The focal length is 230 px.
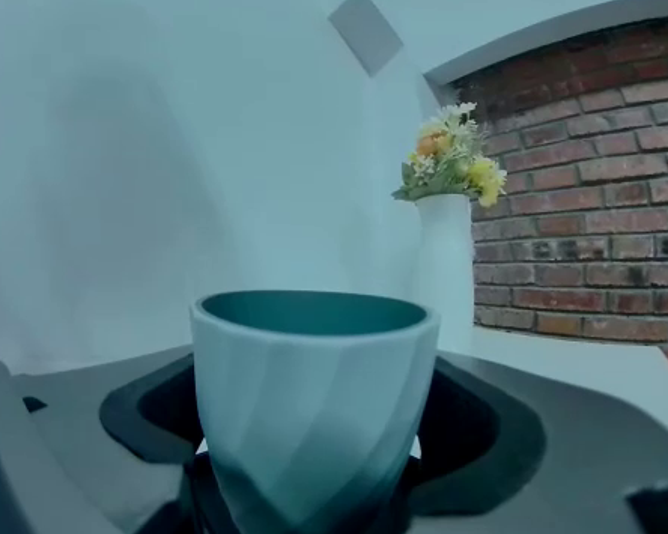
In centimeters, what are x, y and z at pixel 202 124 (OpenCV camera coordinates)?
(-23.6, -25.1, 31.5)

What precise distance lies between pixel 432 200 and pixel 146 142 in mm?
454

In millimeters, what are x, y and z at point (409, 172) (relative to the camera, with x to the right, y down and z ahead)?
(106, -126, 285)

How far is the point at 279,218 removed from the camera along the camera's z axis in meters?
0.43

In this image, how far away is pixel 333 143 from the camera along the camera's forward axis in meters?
0.50

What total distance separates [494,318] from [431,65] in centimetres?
71.3

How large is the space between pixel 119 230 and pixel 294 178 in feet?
1.11

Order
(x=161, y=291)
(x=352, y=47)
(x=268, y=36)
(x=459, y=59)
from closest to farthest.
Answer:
(x=161, y=291) < (x=268, y=36) < (x=459, y=59) < (x=352, y=47)

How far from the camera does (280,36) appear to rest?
374 millimetres

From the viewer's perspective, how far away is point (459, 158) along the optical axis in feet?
0.81

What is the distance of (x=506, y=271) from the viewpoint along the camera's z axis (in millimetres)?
532

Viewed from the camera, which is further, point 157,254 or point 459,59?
point 459,59

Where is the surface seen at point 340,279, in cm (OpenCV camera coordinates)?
(1.6, 2.9, 53.8)

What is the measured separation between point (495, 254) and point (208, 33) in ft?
2.87

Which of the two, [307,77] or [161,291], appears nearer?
[161,291]

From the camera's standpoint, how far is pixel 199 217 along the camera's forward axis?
13.37 inches

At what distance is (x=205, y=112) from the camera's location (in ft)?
1.03

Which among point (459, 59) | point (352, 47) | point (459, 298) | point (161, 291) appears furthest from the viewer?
point (352, 47)

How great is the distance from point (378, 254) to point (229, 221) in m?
0.38

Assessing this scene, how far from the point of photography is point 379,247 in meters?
0.59

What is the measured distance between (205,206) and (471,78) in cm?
81.8

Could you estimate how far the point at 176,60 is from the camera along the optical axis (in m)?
0.26
